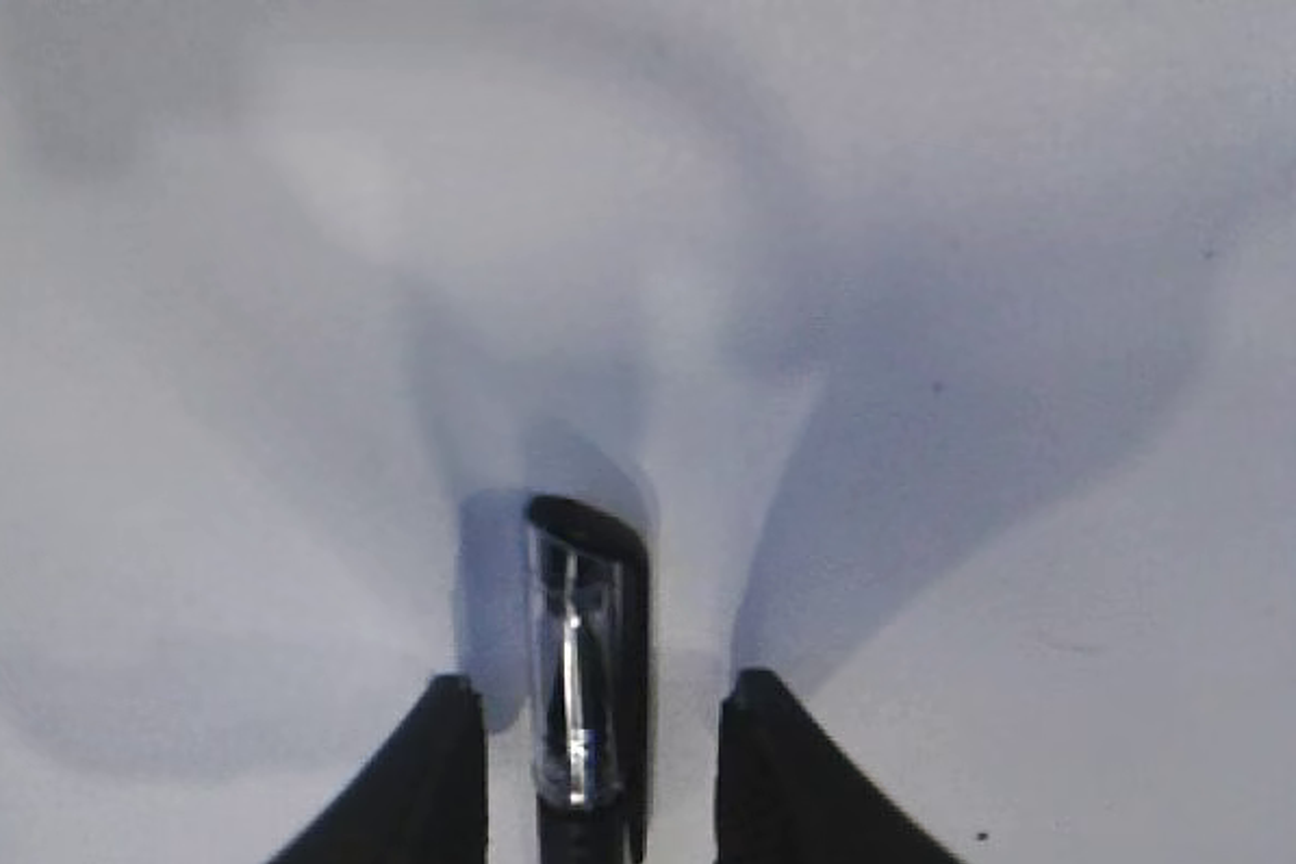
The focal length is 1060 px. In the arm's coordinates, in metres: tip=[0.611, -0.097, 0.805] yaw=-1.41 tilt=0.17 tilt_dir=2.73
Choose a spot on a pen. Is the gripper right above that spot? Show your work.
Pen: at (589, 563)
Going straight down, the gripper lands at: (595, 703)
Error right in the picture ≈ -0.001 m
Error up in the picture ≈ 0.020 m
Picture right, in the arm's axes = (cos(yaw), sin(yaw)) = (cos(-1.41), sin(-1.41)) = (0.160, -0.987)
Picture up, in the arm's axes = (-sin(yaw), cos(yaw)) = (0.987, 0.160)
Move = error right × picture right + error up × picture up = -0.001 × (0.160, -0.987) + 0.020 × (0.987, 0.160) = (0.020, 0.004) m
Target = tip + move = (0.611, -0.097) + (0.020, 0.004) = (0.631, -0.093) m
Length of the move = √(0.020² + 0.004²) = 0.02040 m
Lined up (within 0.02 m)? 0.02040 ≥ 0.02, so no
